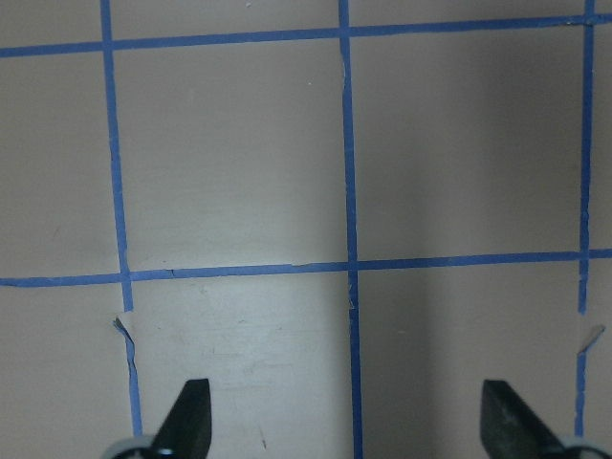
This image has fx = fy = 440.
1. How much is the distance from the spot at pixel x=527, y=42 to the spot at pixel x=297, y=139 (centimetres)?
25.4
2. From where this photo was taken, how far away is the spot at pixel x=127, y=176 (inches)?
18.1
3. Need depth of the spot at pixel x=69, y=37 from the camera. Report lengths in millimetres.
442
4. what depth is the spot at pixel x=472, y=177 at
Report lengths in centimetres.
46.5
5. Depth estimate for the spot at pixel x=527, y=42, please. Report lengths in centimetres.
45.0
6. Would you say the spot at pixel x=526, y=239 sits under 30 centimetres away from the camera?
nope
